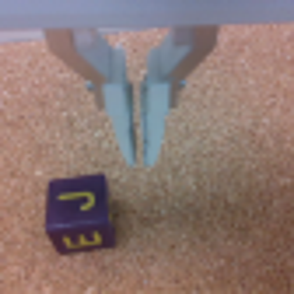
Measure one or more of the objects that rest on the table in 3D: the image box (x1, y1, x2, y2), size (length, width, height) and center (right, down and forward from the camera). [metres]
1. purple letter cube: [46, 175, 116, 252]; [0.036, 0.035, 0.035]; [-0.039, 0.042, 0.228] m

